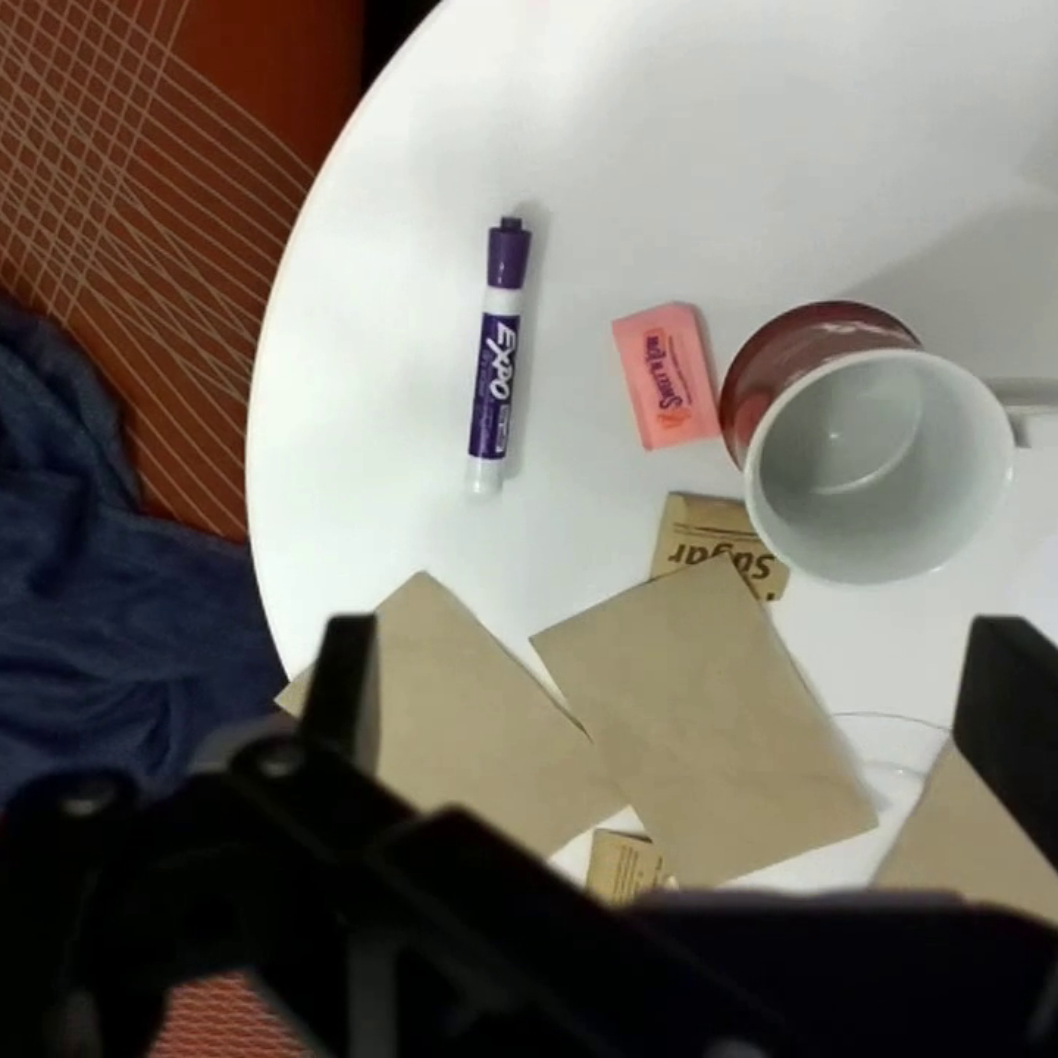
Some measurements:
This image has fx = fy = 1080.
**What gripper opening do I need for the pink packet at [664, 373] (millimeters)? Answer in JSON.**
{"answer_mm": 35}

